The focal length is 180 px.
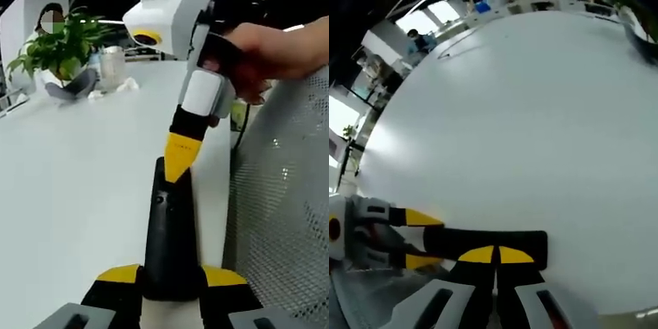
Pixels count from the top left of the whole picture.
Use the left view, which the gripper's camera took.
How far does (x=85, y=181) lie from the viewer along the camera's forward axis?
0.669 ft

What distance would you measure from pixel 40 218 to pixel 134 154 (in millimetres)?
146

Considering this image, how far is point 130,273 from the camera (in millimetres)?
87

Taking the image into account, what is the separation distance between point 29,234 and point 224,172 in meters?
0.23

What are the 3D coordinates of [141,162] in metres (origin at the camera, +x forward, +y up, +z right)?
(0.228, 0.002, -0.029)

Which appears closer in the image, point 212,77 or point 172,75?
point 212,77

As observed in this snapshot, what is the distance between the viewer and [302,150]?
0.12 m

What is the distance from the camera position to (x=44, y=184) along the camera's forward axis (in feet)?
0.67

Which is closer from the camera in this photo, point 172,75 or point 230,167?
point 230,167

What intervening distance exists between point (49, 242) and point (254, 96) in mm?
241

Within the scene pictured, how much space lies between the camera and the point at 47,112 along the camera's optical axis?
0.45 m

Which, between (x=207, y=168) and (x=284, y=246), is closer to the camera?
(x=284, y=246)

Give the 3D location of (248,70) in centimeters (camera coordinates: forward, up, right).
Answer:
(12.7, 8.0, 6.9)

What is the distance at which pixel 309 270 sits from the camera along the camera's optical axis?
0.07 meters

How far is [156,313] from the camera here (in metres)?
0.09

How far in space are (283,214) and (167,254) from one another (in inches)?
3.69

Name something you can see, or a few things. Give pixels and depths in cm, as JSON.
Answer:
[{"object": "remote", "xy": [169, 237], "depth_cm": 12.7}]

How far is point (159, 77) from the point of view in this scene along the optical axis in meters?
0.66
